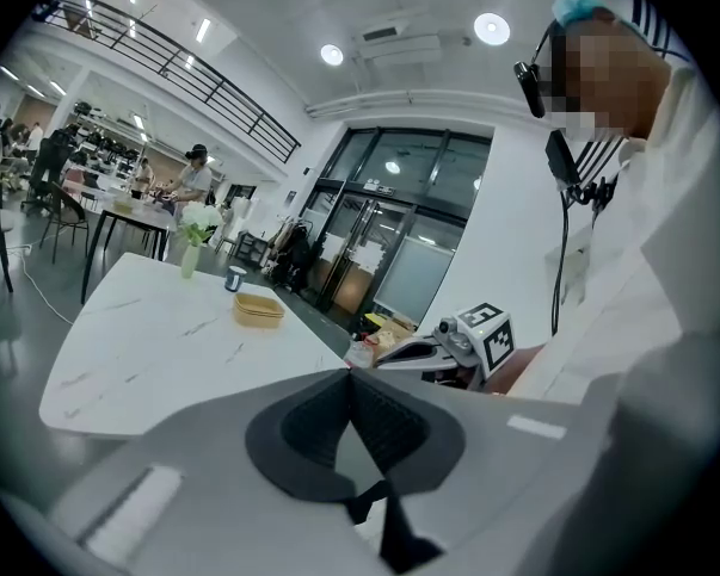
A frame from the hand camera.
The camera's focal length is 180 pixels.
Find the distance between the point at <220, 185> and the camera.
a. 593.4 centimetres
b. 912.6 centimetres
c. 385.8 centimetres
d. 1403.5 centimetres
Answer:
c
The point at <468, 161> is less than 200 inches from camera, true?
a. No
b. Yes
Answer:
b
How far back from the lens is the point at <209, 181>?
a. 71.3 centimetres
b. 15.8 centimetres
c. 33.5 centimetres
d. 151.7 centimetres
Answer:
d
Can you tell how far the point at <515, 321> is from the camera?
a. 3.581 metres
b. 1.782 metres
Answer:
b
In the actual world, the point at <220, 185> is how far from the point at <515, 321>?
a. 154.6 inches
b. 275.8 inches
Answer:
b
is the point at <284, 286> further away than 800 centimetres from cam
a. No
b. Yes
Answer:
a
